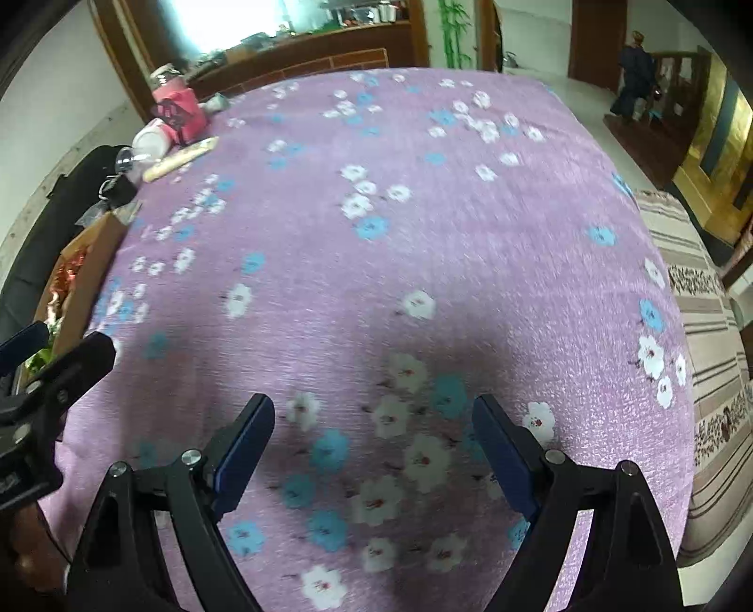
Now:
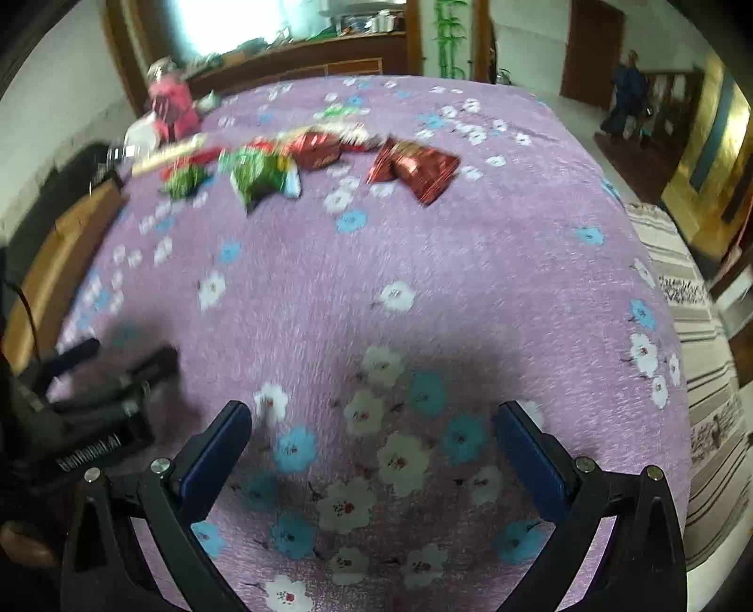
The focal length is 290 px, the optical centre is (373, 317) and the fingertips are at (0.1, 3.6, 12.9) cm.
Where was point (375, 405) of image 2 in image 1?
[401, 409]
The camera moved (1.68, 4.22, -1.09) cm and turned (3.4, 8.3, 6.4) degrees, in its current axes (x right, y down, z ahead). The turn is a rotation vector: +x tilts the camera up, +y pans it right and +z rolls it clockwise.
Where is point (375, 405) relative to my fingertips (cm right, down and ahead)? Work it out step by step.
Match in image 1: (401, 409)
Lens distortion: too large to triangulate
Depth ~ 12.8 cm
Right of the camera = (x - centre x) * depth / focal length = (375 - 373) * 12.8 / 290 = 0.1 cm
Down from the camera = (y - centre y) * depth / focal length = (405 - 317) * 12.8 / 290 = 3.9 cm
From the fingertips = (right, down, depth) - fingertips = (0.1, 3.9, 12.8) - (0.1, 3.6, 12.9) = (0.0, 0.3, -0.1) cm
Is that point where the fingertips would close? yes
